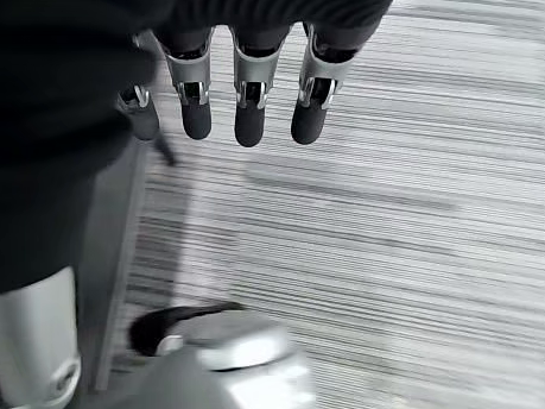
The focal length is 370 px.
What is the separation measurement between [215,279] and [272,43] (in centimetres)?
48.3

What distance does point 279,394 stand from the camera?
0.677ft

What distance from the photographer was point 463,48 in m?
0.667

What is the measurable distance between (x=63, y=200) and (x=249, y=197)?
543 mm

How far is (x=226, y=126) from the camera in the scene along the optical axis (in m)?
0.623

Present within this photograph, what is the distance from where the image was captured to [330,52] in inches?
4.73

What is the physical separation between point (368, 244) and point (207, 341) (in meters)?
0.426

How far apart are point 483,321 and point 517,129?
29.9 centimetres

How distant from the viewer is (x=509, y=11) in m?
0.685

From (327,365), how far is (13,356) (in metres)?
0.547

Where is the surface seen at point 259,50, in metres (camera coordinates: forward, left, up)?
(0.132, 0.005, 0.052)

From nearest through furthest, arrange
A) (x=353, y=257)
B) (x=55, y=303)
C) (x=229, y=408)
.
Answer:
(x=55, y=303), (x=229, y=408), (x=353, y=257)

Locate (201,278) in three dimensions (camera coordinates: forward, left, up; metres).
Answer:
(0.569, 0.111, -0.116)

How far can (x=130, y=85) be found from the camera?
64 mm

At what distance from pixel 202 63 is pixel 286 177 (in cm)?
46.3

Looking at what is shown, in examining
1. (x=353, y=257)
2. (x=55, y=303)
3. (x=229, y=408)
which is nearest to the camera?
(x=55, y=303)

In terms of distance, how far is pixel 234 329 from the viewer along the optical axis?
0.220 metres

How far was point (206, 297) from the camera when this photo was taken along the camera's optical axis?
56.4 centimetres

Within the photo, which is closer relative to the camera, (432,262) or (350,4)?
(350,4)

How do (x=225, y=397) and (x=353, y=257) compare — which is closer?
(x=225, y=397)

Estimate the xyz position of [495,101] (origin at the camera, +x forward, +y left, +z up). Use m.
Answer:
(0.650, -0.344, 0.159)

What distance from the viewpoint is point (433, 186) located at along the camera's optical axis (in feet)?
2.022

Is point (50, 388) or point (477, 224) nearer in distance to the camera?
point (50, 388)
